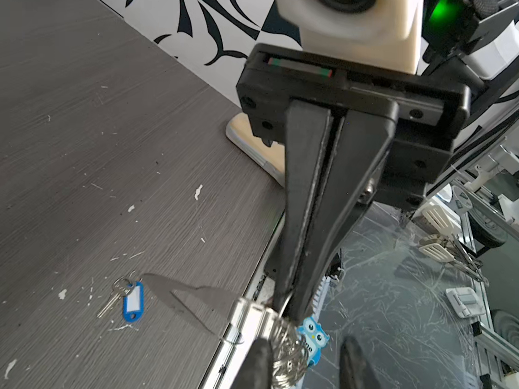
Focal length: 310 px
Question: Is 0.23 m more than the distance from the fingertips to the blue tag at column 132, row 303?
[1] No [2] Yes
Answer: [1] No

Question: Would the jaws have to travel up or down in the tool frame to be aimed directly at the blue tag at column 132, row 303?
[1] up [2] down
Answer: [2] down

